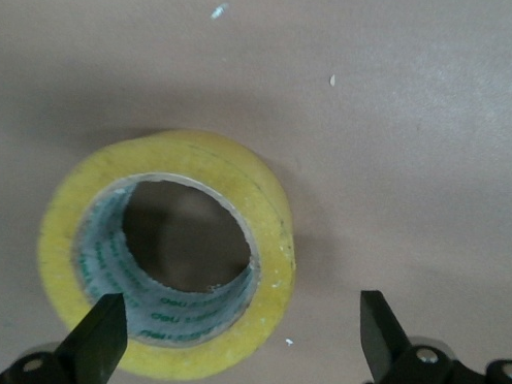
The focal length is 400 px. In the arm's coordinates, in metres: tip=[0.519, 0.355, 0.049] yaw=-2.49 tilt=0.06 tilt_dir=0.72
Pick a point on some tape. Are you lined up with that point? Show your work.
Tape: pixel (188, 336)
Spot straight below the gripper: (244, 294)
Gap right in the image: about -0.026 m
Gap up in the image: about -0.023 m
Image right, in the arm's axes = (cos(yaw), sin(yaw)) = (cos(-2.49), sin(-2.49)) = (-0.795, -0.606)
Image up, in the arm's axes = (-sin(yaw), cos(yaw)) = (0.606, -0.795)
Move = gap right * image right + gap up * image up = -0.026 * (-0.795, -0.606) + (-0.023) * (0.606, -0.795) = (0.007, 0.034) m
New position = tip + move = (0.519, 0.355) + (0.007, 0.034) = (0.526, 0.389) m
Distance to move = sqrt(0.007^2 + 0.034^2) = 0.035 m
Lined up (within 0.02 m)? 0.035 >= 0.02, so no
